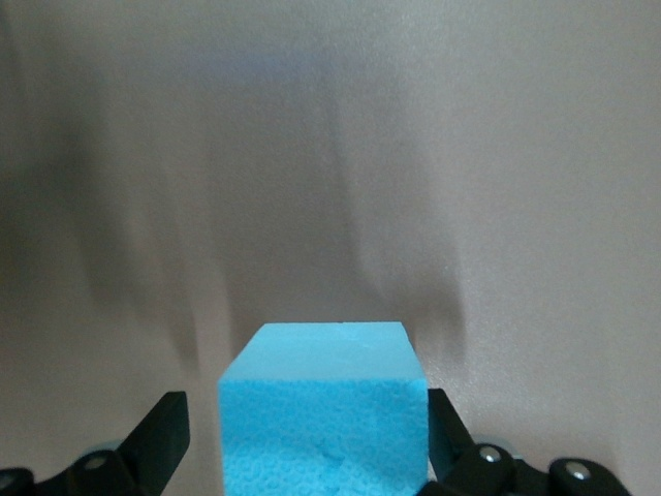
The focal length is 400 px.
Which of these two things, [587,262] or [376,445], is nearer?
[376,445]

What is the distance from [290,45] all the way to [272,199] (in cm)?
6.3

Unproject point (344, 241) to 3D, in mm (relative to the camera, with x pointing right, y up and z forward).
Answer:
(5, 4, 168)

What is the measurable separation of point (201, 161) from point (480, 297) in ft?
0.43

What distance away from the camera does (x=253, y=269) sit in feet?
0.56

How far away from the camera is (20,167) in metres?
0.17

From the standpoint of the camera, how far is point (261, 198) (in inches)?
6.64

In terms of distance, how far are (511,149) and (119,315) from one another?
7.16 inches

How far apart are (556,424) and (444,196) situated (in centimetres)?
10.8

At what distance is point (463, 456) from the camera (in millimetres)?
105

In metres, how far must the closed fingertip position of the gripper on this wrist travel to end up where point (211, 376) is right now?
0.04

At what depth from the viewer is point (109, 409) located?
0.590 feet

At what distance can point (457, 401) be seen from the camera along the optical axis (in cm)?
17.1

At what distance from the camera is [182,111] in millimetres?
168

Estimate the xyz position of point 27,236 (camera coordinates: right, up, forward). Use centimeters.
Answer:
(-13.5, 0.6, 17.5)

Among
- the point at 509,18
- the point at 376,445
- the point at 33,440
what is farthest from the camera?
the point at 33,440

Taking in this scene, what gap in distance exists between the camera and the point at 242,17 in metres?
0.16

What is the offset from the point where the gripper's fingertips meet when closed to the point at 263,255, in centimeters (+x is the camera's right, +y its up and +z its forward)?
(-1.9, 5.7, 0.7)

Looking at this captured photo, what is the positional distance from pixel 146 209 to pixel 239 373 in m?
0.09

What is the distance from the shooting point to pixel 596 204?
161 millimetres

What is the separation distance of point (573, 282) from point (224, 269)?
147 millimetres

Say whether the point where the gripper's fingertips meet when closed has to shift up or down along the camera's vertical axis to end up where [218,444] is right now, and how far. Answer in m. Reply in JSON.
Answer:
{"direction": "down", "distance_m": 0.028}

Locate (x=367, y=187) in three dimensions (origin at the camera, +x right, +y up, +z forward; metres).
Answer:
(0.014, 0.026, 0.166)

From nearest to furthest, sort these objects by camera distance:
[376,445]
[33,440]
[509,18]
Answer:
[376,445]
[509,18]
[33,440]

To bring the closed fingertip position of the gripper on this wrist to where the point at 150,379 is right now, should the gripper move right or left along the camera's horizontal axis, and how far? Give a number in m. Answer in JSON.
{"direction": "left", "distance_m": 0.071}

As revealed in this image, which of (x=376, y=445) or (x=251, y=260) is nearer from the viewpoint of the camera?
(x=376, y=445)
